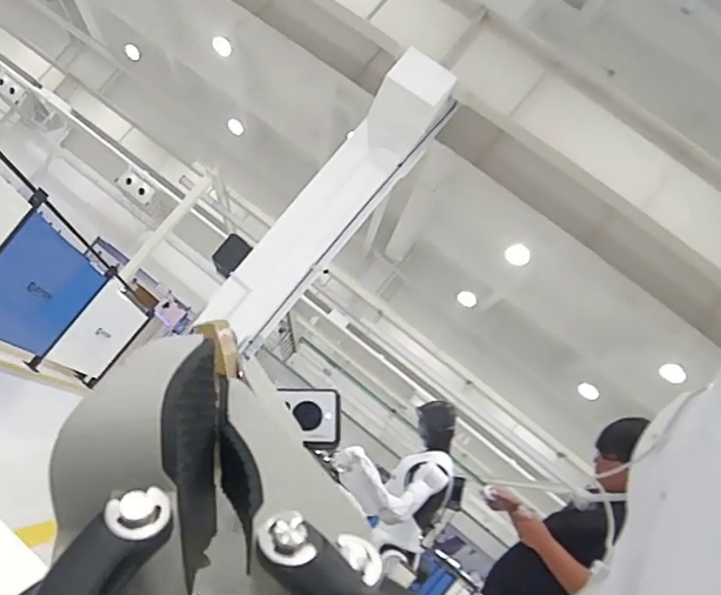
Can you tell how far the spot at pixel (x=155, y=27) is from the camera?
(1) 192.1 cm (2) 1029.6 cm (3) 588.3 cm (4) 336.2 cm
(3) 588.3 cm

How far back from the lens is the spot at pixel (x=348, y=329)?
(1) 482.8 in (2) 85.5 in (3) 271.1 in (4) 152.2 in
(3) 271.1 in

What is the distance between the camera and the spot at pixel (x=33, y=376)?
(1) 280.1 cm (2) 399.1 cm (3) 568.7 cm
(2) 399.1 cm

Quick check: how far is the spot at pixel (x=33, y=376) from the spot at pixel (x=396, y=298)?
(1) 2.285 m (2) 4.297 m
(2) 4.297 m

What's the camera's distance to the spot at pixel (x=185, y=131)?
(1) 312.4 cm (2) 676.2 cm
(2) 676.2 cm

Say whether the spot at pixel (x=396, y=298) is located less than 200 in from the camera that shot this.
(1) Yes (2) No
(2) No

